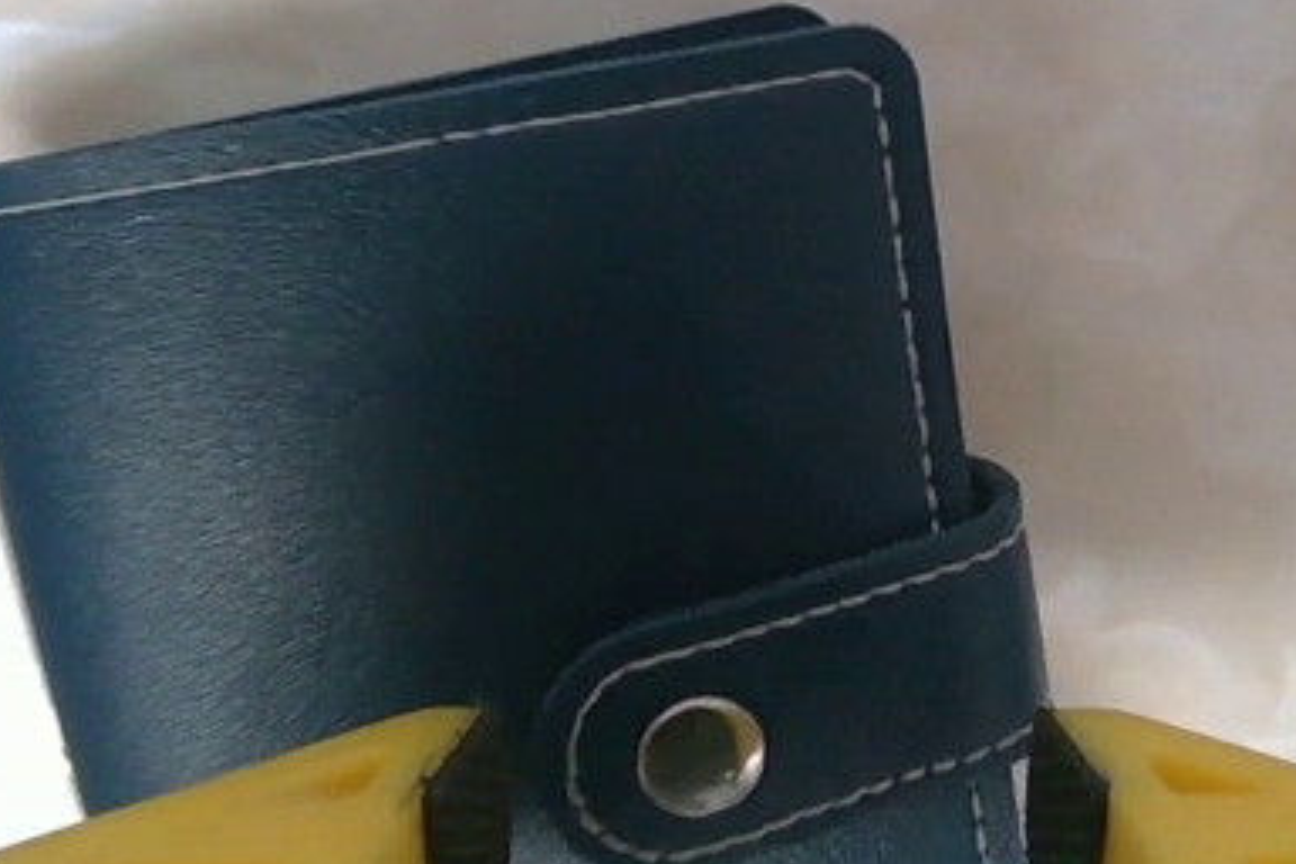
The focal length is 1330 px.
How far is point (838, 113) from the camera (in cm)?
9.6
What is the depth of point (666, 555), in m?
0.097
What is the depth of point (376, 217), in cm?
9.3
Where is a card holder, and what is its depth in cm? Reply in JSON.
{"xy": [518, 389], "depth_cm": 9.5}
